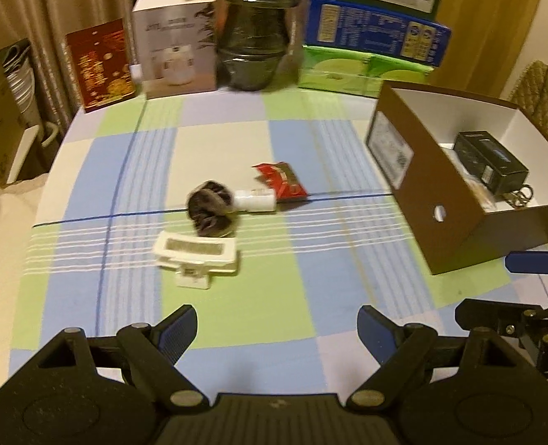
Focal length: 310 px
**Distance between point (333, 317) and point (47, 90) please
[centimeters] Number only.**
165.2

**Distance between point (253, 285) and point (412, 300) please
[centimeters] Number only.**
17.6

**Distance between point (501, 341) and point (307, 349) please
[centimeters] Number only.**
22.0

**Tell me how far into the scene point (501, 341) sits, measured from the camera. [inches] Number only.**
2.9

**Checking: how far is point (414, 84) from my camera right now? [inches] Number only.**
15.3

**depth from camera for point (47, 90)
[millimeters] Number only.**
1136

